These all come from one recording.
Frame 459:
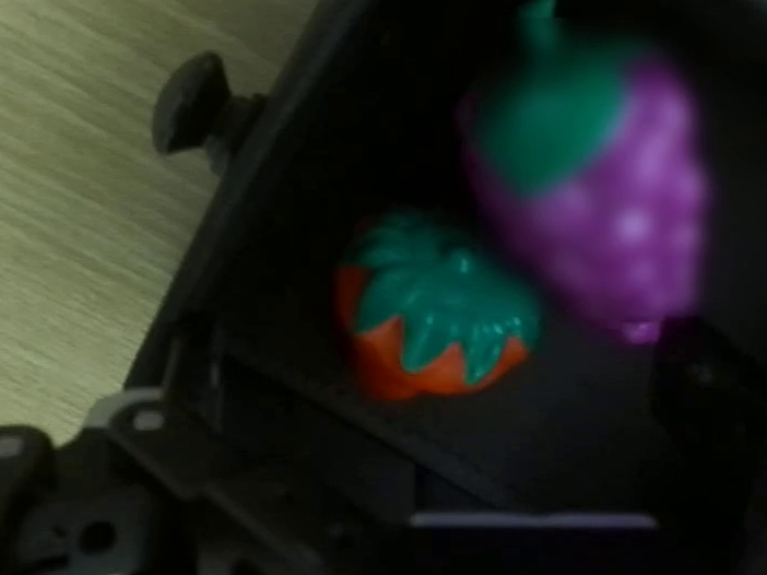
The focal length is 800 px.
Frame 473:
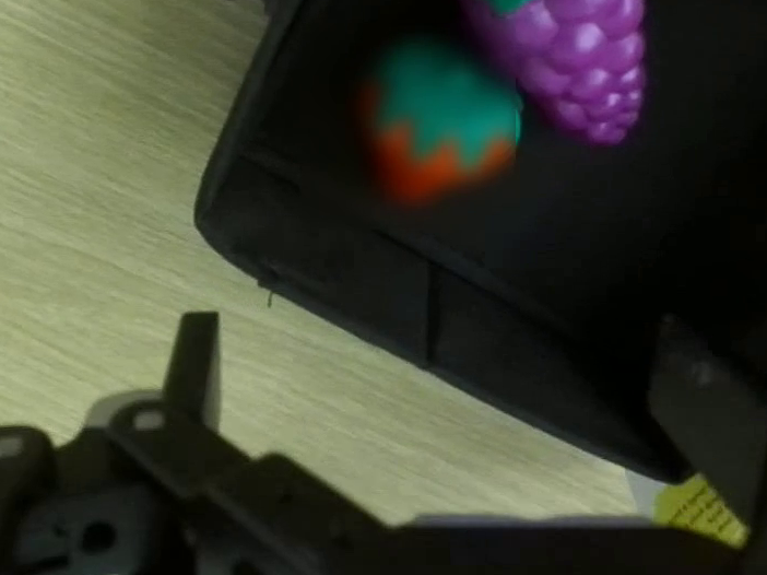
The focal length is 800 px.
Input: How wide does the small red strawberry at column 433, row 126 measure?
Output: 0.039 m
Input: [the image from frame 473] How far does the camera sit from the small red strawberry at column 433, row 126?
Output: 0.211 m
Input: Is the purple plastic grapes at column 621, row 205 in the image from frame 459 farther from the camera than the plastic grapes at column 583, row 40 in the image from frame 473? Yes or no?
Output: no
